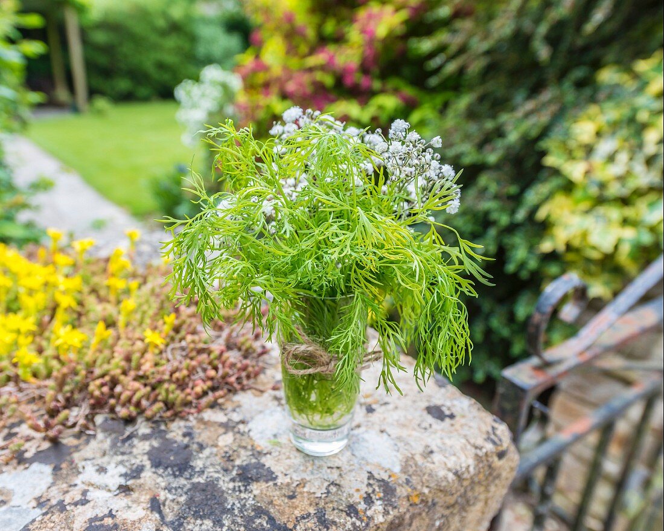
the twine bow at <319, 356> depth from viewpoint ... 45 centimeters
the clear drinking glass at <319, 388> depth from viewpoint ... 48 centimeters
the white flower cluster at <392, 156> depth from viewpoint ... 43 centimeters
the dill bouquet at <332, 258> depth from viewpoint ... 41 centimeters
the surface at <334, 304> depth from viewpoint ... 45 centimeters
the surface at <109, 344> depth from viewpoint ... 61 centimeters
